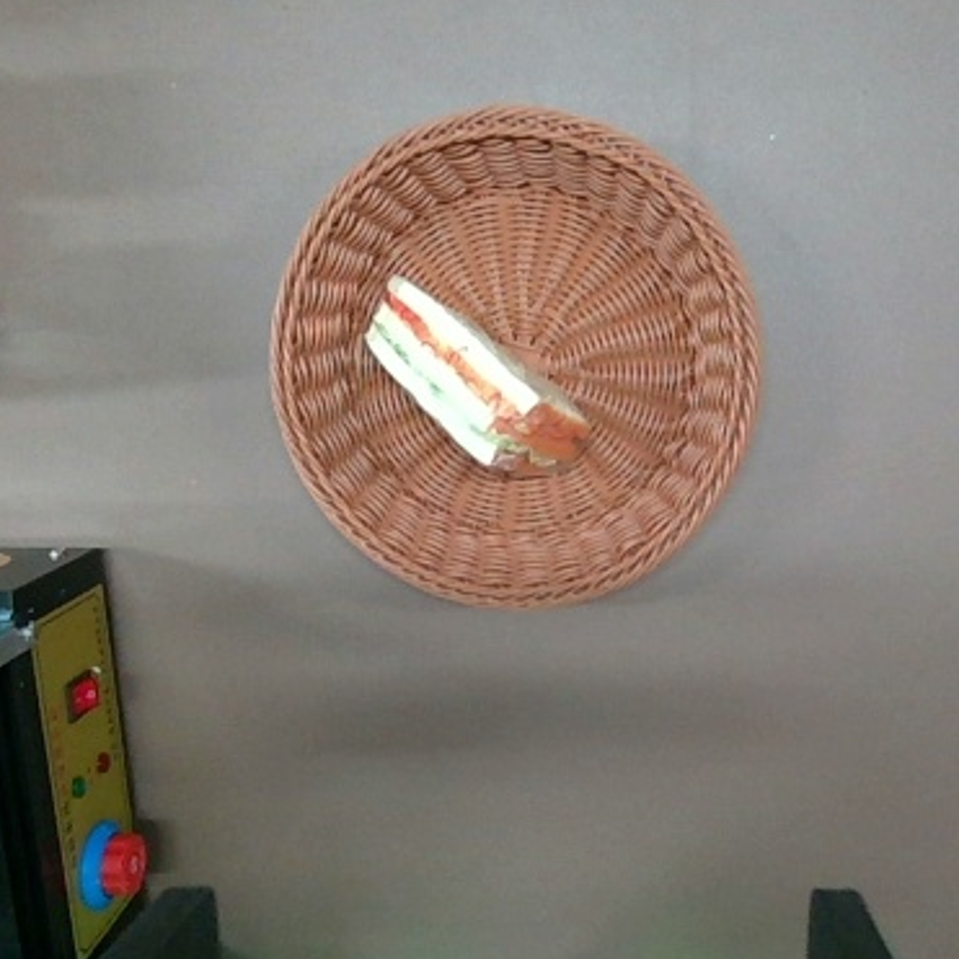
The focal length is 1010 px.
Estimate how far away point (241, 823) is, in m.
0.735
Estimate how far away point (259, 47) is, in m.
0.602
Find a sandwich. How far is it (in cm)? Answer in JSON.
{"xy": [474, 370], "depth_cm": 55.4}
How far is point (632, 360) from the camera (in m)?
0.641
